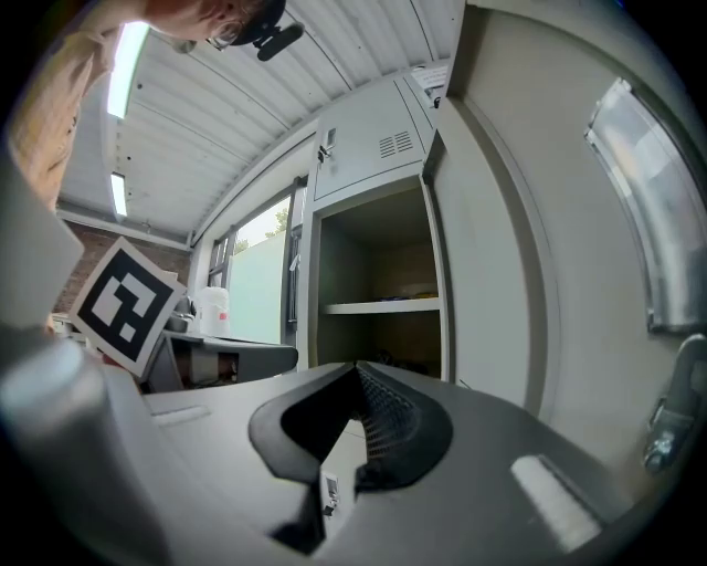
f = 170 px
depth from camera for the point at (338, 324) 40.4 cm
So how far away from us is the point at (467, 375) in this picture? 15.3 cm
From the camera, how far is the point at (357, 271)? 52.9 cm
The point at (323, 334) is how far from the camera? 34.8 cm
Compute the depth of the point at (394, 317) in camera coordinates. 61.6 cm
Checking: how far is the point at (351, 323) from my camera right now? 46.6 cm
